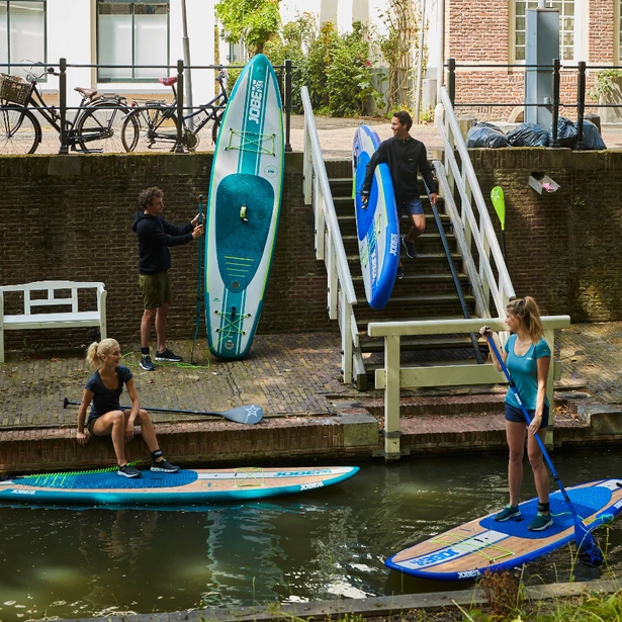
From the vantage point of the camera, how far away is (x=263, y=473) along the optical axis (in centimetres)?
840

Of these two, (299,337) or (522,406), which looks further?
(299,337)

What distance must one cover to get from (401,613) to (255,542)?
2.11m

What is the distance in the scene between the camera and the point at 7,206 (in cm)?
1156

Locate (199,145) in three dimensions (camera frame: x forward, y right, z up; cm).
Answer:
(1557, -159, 236)

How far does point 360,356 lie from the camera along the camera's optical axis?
10.1 metres

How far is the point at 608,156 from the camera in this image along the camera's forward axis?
1274 centimetres

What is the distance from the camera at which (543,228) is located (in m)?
12.7

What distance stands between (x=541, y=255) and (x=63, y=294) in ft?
18.0

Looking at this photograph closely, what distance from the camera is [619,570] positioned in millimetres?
6692

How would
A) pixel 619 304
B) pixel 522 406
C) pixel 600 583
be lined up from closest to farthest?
pixel 600 583
pixel 522 406
pixel 619 304

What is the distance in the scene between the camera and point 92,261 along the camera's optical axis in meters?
11.8

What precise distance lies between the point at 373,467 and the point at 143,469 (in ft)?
6.07

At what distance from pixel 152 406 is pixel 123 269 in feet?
9.44

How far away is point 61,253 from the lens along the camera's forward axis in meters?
11.7

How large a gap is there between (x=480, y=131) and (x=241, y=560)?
7.42 meters

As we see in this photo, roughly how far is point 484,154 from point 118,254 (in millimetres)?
4314

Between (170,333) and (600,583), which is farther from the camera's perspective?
(170,333)

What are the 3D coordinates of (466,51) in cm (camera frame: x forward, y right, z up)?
(2060, 294, 490)

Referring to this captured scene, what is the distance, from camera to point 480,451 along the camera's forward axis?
30.1ft

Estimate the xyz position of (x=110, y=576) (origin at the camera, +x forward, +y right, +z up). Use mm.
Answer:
(6721, -1233, -1638)

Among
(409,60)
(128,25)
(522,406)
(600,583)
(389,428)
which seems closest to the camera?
(600,583)

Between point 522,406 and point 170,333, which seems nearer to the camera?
point 522,406
